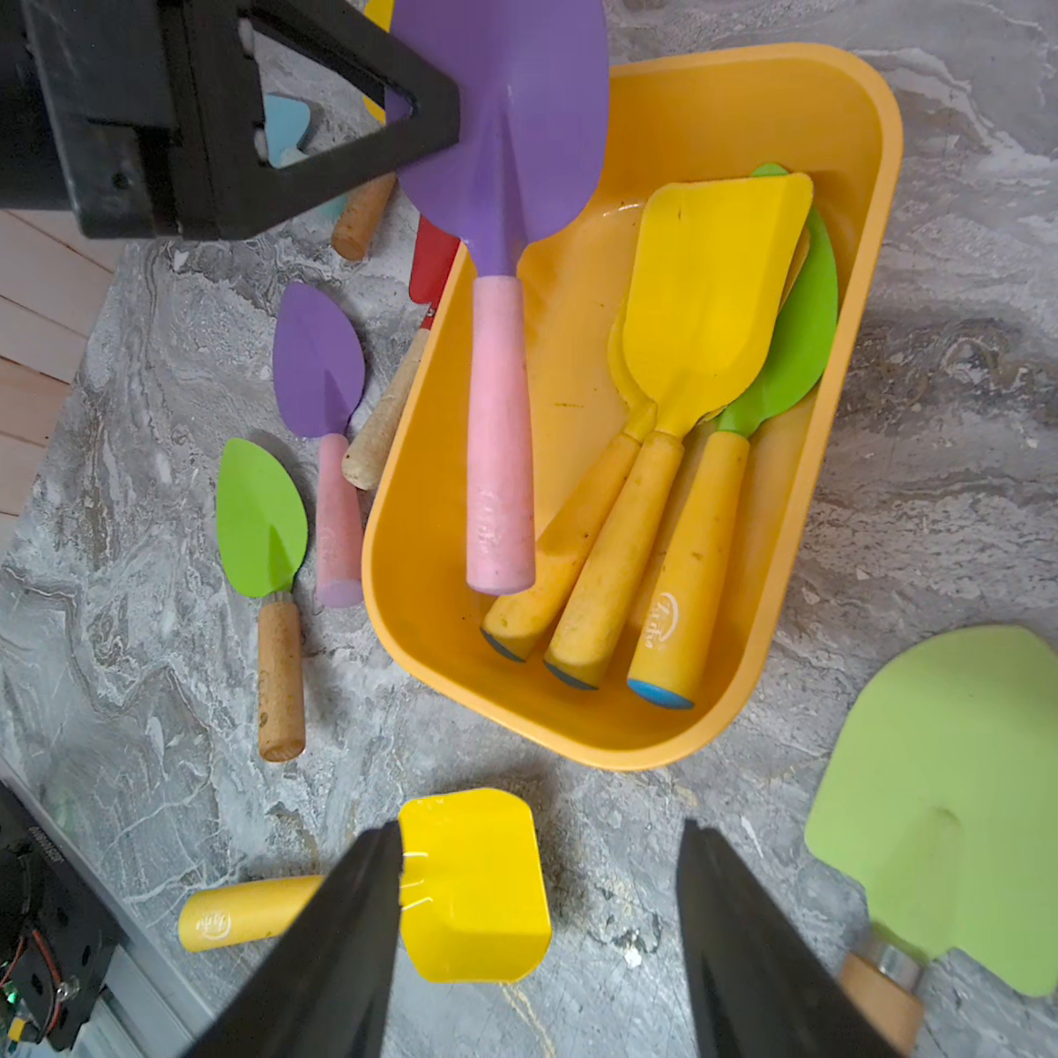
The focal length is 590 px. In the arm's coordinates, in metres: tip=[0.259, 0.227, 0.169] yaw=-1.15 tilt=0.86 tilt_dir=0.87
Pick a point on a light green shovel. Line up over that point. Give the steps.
Light green shovel: pixel (967, 804)
Where the gripper would land: (732, 772)
Error right in the image ≈ 0.075 m
Error up in the image ≈ -0.006 m
Image right, in the arm's axes = (cos(yaw), sin(yaw)) = (cos(-1.15), sin(-1.15)) = (0.408, -0.913)
Image up, in the arm's axes = (-sin(yaw), cos(yaw)) = (0.913, 0.408)
Move = error right * image right + error up * image up = 0.075 * (0.408, -0.913) + (-0.006) * (0.913, 0.408) = (0.025, -0.071) m
Target = tip + move = (0.259, 0.227) + (0.025, -0.071) = (0.284, 0.156) m
Length of the move = sqrt(0.025^2 + (-0.071)^2) = 0.075 m
Lined up before the move (within 0.02 m)? 0.075 >= 0.02, so no
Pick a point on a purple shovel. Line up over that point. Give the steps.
Purple shovel: pixel (509, 121)
Where the gripper would land: (732, 772)
Error right in the image ≈ -0.031 m
Error up in the image ≈ 0.190 m
Image right, in the arm's axes = (cos(yaw), sin(yaw)) = (cos(-1.15), sin(-1.15)) = (0.408, -0.913)
Image up, in the arm's axes = (-sin(yaw), cos(yaw)) = (0.913, 0.408)
Move = error right * image right + error up * image up = -0.031 * (0.408, -0.913) + 0.190 * (0.913, 0.408) = (0.161, 0.106) m
Target = tip + move = (0.259, 0.227) + (0.161, 0.106) = (0.420, 0.333) m
Length of the move = sqrt(0.161^2 + 0.106^2) = 0.193 m
Lined up before the move (within 0.02 m)? 0.193 >= 0.02, so no
